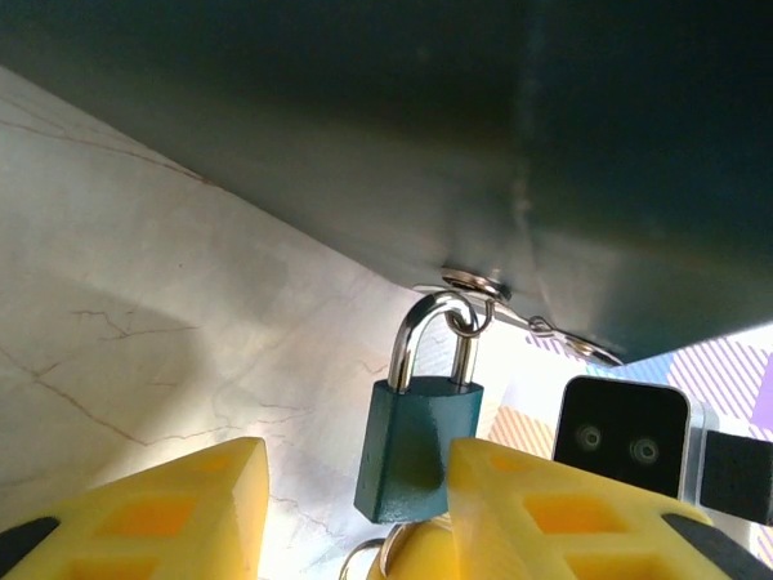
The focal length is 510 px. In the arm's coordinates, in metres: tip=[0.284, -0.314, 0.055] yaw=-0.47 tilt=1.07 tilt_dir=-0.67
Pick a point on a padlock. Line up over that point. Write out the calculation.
Padlock: pixel (419, 413)
Spot straight below the gripper: (209, 391)
Error right in the image ≈ 0.016 m
Error up in the image ≈ -0.001 m
Image right, in the arm's axes = (cos(yaw), sin(yaw)) = (cos(-0.47), sin(-0.47)) = (0.892, -0.453)
Image up, in the arm's axes = (-sin(yaw), cos(yaw)) = (0.453, 0.892)
Move = error right · image right + error up · image up = 0.016 · (0.892, -0.453) + (-0.001) · (0.453, 0.892) = (0.014, -0.008) m
Goal = tip + move = (0.284, -0.314) + (0.014, -0.008) = (0.298, -0.322) m
Length of the move = √(0.014² + (-0.008)²) = 0.016 m
Lined up already (within 0.02 m)? 0.016 < 0.02, so yes
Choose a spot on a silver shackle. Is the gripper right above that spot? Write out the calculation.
Silver shackle: pixel (436, 303)
Spot straight below the gripper: (209, 391)
Error right in the image ≈ 0.031 m
Error up in the image ≈ 0.016 m
Image right, in the arm's axes = (cos(yaw), sin(yaw)) = (cos(-0.47), sin(-0.47)) = (0.892, -0.453)
Image up, in the arm's axes = (-sin(yaw), cos(yaw)) = (0.453, 0.892)
Move = error right · image right + error up · image up = 0.031 · (0.892, -0.453) + 0.016 · (0.453, 0.892) = (0.035, 0.000) m
Goal = tip + move = (0.284, -0.314) + (0.035, 0.000) = (0.319, -0.314) m
Length of the move = √(0.035² + 0.000²) = 0.035 m
Lined up (within 0.02 m)? 0.035 ≥ 0.02, so no
